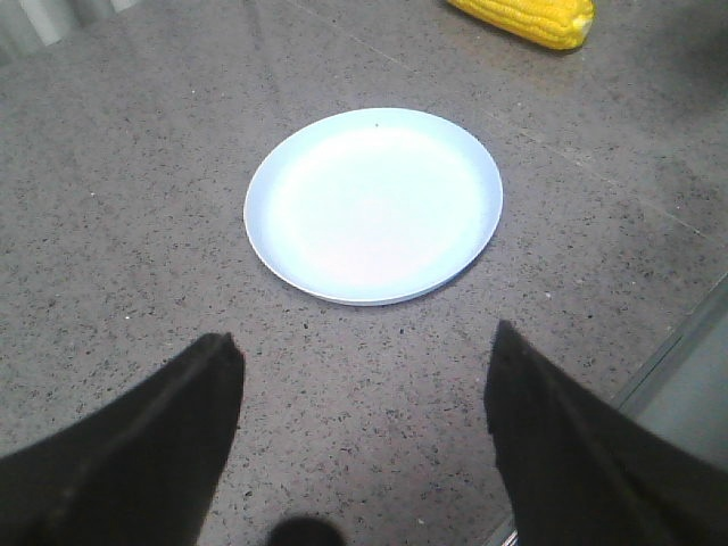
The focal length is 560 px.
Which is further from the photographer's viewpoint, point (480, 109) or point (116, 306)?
point (480, 109)

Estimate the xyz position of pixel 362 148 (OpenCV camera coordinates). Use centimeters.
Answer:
(-0.2, -8.1, 45.2)

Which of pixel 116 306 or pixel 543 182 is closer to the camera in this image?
pixel 116 306

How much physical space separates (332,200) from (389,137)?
0.08 metres

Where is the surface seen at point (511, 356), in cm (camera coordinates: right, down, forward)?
(2.8, 2.1, 10.8)

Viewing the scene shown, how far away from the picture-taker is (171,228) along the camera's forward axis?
42.5 centimetres

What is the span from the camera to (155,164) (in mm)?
472

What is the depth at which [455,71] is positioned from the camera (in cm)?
50.7

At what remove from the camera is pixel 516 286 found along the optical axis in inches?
14.20

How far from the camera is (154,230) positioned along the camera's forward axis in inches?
16.74

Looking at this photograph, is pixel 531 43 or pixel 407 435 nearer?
pixel 407 435

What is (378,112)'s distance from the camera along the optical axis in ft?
1.49

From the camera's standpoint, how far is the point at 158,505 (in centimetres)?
8.4

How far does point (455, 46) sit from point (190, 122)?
25.6 cm

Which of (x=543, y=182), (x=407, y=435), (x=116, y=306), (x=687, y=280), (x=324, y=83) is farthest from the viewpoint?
(x=324, y=83)

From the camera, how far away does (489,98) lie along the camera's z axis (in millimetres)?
479

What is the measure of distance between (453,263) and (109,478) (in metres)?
0.31

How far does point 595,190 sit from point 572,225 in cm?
3.9

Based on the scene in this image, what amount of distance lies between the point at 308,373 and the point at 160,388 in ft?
0.84

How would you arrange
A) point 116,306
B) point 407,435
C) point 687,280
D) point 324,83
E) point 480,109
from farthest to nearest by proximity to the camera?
point 324,83
point 480,109
point 116,306
point 687,280
point 407,435

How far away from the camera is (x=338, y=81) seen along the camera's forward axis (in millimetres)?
516

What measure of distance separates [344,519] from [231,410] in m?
0.21

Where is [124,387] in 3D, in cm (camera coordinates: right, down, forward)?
(-14.8, 8.6, 34.6)
